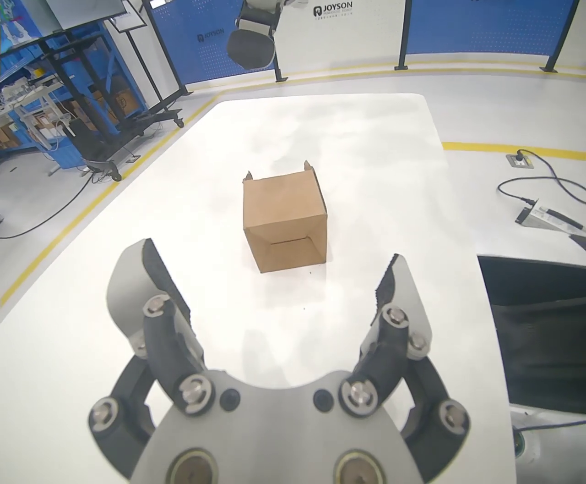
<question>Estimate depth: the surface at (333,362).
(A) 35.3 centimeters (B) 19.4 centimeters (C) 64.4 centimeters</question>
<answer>B</answer>
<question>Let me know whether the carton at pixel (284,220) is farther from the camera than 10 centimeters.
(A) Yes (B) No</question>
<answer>A</answer>
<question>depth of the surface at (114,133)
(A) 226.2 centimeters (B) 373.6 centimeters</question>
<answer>A</answer>
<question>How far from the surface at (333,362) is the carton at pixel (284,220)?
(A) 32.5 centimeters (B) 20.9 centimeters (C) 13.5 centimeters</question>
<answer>C</answer>
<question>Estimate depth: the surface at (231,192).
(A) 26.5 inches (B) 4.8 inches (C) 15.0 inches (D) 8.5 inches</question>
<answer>C</answer>
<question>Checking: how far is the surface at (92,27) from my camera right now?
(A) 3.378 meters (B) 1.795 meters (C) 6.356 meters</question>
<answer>B</answer>
